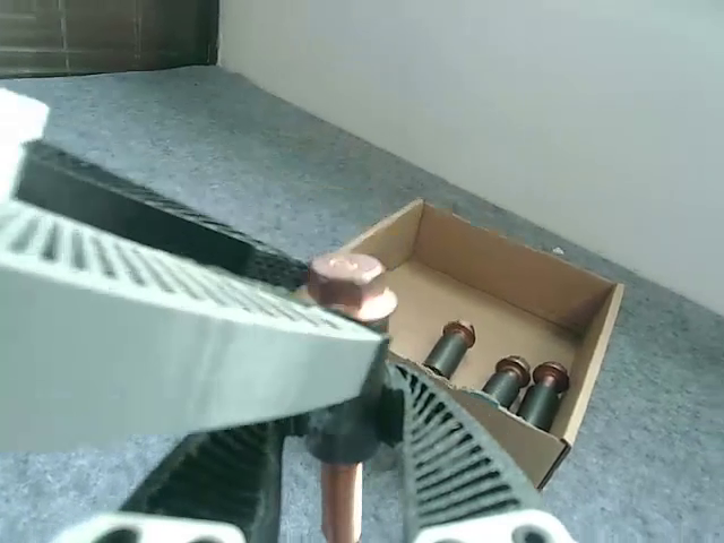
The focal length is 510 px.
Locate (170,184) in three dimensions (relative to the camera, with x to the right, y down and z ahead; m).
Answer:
(-0.171, -0.073, 0.427)

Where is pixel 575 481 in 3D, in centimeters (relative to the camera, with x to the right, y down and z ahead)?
(10.0, 10.5, 25.7)

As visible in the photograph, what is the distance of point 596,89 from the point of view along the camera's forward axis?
0.419 m

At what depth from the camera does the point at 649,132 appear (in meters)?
0.404

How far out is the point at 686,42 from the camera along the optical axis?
36.9 centimetres

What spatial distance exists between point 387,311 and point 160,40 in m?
0.708

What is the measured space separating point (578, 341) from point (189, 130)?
1.383 feet

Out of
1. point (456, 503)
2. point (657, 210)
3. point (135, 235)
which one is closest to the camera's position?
point (456, 503)

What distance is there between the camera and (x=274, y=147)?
53.2cm

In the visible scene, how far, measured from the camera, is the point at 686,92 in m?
0.379

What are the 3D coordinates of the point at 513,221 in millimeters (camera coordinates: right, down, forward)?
(133, -49, 490)

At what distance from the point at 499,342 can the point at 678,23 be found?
26.7 centimetres

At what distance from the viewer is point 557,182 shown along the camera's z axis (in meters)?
0.465

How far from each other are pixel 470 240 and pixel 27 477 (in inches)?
10.91

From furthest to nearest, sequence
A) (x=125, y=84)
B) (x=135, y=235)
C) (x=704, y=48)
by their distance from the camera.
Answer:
(x=125, y=84)
(x=704, y=48)
(x=135, y=235)

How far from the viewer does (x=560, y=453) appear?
0.215 m

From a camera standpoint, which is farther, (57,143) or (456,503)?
(57,143)

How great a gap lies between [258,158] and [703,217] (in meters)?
0.390

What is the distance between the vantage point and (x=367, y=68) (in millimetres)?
561

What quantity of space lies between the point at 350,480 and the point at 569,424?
0.136 meters

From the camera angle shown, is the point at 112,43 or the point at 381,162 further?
the point at 112,43

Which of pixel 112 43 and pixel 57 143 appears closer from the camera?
pixel 57 143

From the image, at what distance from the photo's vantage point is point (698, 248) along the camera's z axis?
1.341 ft
